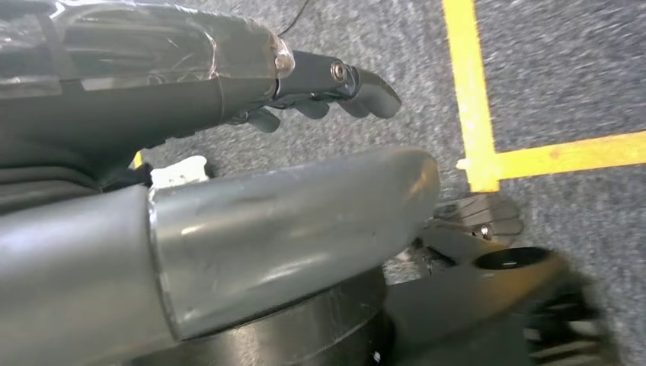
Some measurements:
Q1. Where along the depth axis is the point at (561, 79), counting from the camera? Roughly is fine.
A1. 51 centimeters.

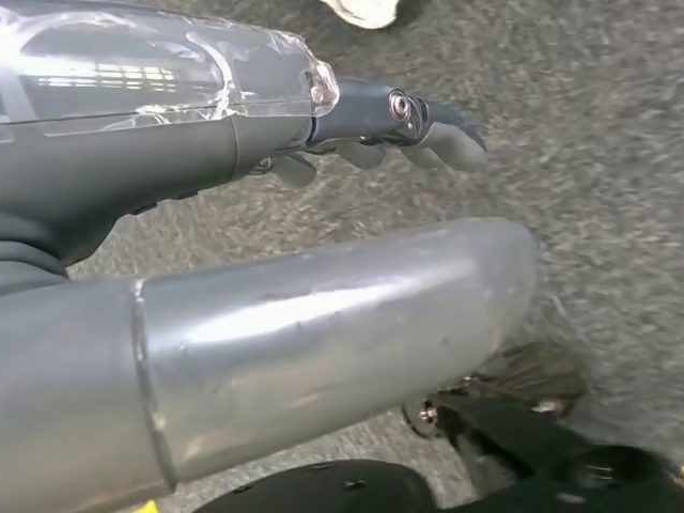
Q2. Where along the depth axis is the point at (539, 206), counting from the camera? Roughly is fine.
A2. 59 centimeters.

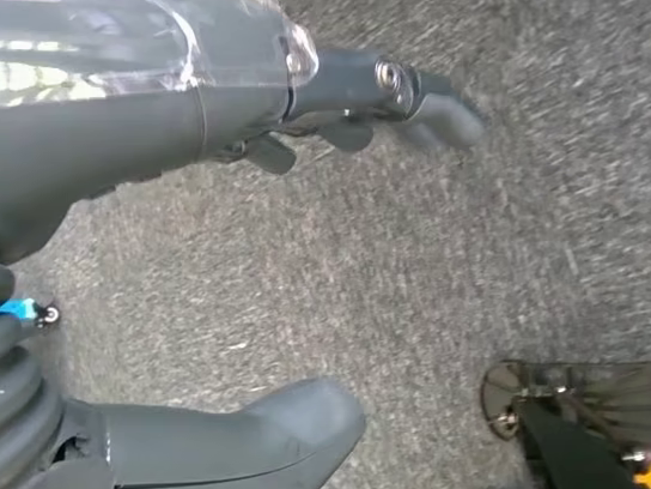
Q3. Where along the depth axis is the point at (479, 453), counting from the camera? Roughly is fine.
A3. 65 centimeters.

